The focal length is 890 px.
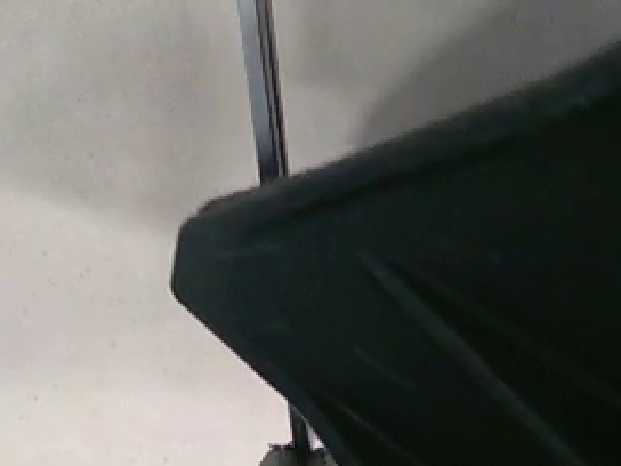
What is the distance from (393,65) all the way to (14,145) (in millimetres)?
67

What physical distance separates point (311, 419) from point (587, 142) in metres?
0.049

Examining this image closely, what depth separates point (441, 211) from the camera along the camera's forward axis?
0.271 feet

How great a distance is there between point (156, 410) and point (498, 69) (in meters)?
0.110

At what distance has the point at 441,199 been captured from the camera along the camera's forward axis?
8.2 centimetres

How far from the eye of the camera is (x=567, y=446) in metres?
0.077

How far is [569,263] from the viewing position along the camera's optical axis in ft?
0.241

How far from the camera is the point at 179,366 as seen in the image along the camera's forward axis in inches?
7.80

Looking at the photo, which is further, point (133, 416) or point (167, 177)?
point (133, 416)

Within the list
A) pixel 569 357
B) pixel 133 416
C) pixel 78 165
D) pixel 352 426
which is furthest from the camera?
pixel 133 416

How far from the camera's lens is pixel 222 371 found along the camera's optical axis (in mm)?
200

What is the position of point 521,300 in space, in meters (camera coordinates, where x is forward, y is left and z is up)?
(0.078, -0.019, -0.006)

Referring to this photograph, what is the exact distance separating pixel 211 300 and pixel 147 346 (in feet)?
0.277

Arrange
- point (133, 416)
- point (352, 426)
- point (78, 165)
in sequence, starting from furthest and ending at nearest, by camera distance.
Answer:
point (133, 416)
point (78, 165)
point (352, 426)

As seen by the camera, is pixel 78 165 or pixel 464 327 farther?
pixel 78 165

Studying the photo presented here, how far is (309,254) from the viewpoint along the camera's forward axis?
3.84 inches

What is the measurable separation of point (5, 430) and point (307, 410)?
12.8 centimetres

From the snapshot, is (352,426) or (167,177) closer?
(352,426)

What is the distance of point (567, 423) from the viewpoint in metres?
0.077

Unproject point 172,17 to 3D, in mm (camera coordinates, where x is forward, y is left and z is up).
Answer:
(146, 22, 34)

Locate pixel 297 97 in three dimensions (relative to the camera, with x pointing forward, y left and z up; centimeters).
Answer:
(15.7, 0.2, 2.3)

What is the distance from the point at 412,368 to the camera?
90mm

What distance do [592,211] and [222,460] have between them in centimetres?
16.8
